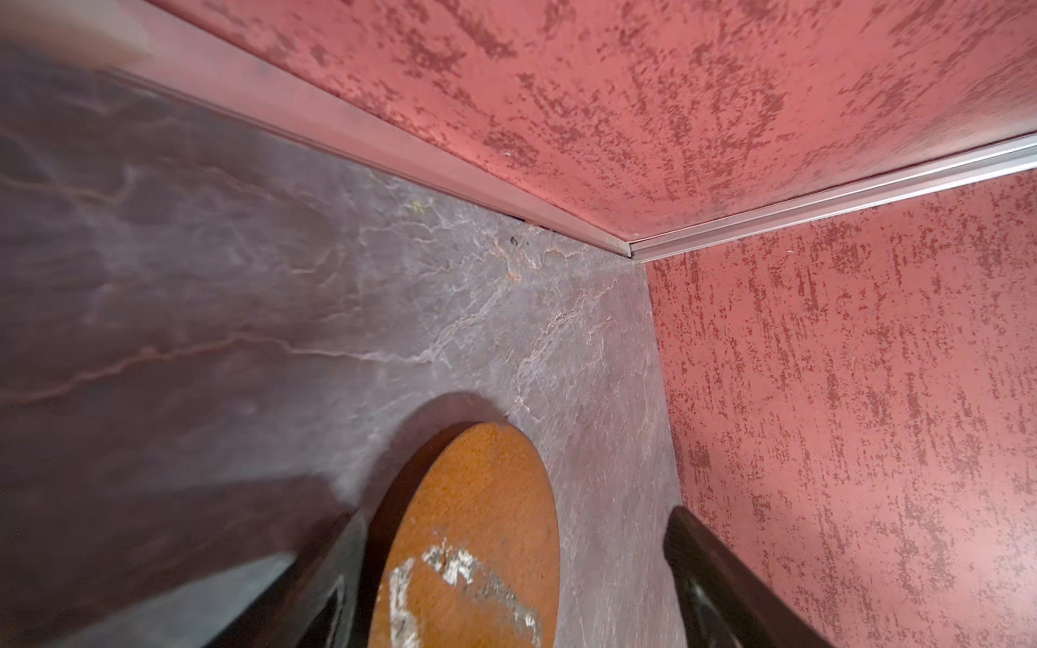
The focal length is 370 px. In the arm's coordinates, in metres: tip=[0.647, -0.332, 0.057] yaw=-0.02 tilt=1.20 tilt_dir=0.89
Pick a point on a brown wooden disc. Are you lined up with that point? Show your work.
Brown wooden disc: pixel (470, 574)
Where the gripper would land if it went straight down: (424, 524)
Error right in the image ≈ 0.024 m
Error up in the image ≈ -0.018 m
Image right, in the arm's axes = (cos(yaw), sin(yaw)) = (cos(-0.02), sin(-0.02)) = (1.000, -0.020)
Image up, in the arm's axes = (-sin(yaw), cos(yaw)) = (0.020, 1.000)
Move = error right × image right + error up × image up = 0.024 × (1.000, -0.020) + (-0.018) × (0.020, 1.000) = (0.024, -0.018) m
Goal = tip + move = (0.647, -0.332) + (0.024, -0.018) = (0.671, -0.350) m
Distance to move = √(0.024² + (-0.018)²) = 0.030 m
Lined up (within 0.02 m)? 0.030 ≥ 0.02, so no
